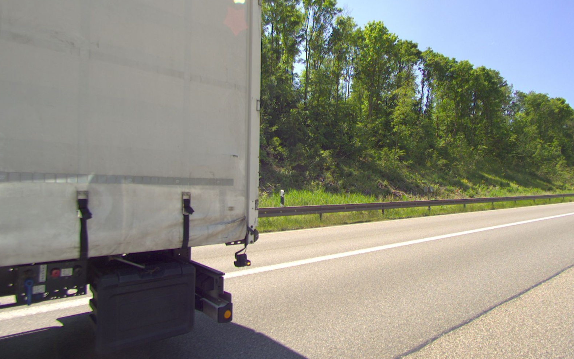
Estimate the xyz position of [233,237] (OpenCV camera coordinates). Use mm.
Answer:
(-1475, 1552, 10087)

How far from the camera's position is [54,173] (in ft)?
6.64

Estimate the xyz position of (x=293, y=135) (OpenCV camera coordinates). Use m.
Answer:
(0.78, -4.71, 40.44)

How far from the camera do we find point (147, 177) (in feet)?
7.77

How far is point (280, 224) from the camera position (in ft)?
40.6

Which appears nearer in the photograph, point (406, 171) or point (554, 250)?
point (554, 250)

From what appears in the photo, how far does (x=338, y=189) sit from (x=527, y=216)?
64.4ft

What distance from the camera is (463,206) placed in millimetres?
20938

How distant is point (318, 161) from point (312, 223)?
2275 cm

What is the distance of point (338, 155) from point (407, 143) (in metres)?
21.4

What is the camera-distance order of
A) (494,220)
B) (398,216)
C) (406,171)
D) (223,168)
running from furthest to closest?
1. (406,171)
2. (223,168)
3. (398,216)
4. (494,220)

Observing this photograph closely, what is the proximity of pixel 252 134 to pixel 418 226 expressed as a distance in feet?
89.7

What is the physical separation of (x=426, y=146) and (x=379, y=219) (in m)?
49.6

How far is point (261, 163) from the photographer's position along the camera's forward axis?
36.4 metres

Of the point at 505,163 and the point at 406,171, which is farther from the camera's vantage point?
the point at 505,163

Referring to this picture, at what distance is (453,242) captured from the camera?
9.12 meters

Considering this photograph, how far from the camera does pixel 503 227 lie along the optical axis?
12347 millimetres

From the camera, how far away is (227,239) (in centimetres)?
978

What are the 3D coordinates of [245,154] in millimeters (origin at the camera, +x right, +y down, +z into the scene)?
(-3562, -2075, 31447)

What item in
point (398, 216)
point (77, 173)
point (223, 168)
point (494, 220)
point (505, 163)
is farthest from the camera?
point (505, 163)

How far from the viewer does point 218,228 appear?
11.0 meters

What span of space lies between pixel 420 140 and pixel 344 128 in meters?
19.9

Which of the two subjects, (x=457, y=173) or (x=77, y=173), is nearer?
(x=77, y=173)
